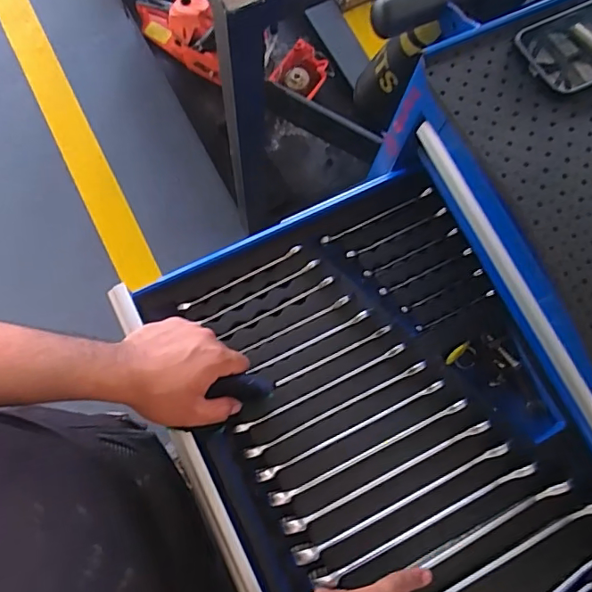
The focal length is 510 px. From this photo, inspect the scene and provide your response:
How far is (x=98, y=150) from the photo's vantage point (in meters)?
1.500

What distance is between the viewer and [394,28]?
51.1 centimetres

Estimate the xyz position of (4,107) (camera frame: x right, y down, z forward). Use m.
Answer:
(-0.917, -0.594, 1.600)

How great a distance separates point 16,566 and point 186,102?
1486 mm

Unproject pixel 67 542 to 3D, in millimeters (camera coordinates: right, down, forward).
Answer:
(-132, 142, 293)

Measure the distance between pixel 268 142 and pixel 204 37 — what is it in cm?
31.2

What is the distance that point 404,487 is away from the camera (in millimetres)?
519

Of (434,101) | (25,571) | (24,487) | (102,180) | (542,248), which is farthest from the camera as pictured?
(102,180)

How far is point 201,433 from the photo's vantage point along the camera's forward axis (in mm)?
503

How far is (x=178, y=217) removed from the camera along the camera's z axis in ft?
5.215

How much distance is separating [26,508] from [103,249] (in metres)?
1.359

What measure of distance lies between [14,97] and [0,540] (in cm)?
168.3

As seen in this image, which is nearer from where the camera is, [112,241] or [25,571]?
[25,571]

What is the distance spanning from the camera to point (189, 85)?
1502mm

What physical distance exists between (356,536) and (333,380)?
0.155 meters

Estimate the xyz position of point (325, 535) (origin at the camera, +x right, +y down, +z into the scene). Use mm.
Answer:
(30, 238, 504)

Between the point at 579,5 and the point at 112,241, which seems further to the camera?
the point at 112,241

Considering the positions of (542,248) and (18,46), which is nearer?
(542,248)

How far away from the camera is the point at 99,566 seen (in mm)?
312

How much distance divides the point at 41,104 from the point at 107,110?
0.201 metres

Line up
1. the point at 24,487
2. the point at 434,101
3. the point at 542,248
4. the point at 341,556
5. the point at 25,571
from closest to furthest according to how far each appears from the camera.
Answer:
the point at 25,571, the point at 24,487, the point at 542,248, the point at 434,101, the point at 341,556

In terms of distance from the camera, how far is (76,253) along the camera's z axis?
1.554 m

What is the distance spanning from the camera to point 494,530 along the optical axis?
1.671 feet
